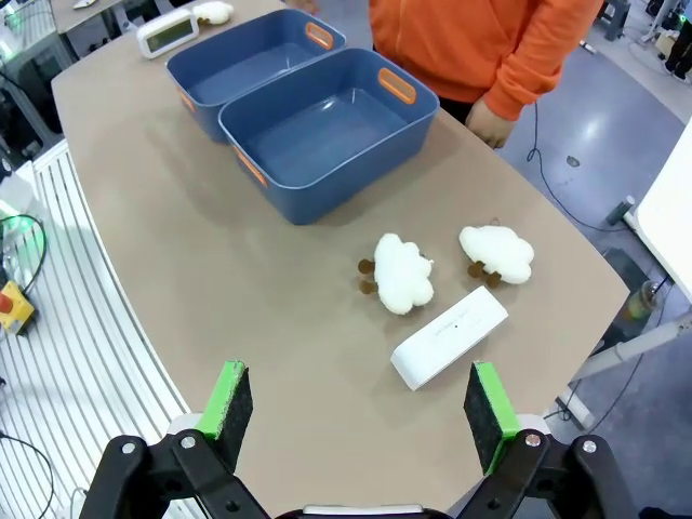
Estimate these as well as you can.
**Question:** Point <453, 372> is how far from the camera (meters)?
**Answer:** 0.456

**Question:** How far does the camera sit from point <520, 360> (meters)?
**Answer:** 0.463

**Question:** How far is point <684, 320> from where the picture was taken (meters)?
**Answer:** 0.661

**Question:** So which is further, point <523, 111> or point <674, 342>?
**Answer:** point <523, 111>

**Question:** depth from camera for point <420, 476>
Measure in meters.
**Answer:** 0.402

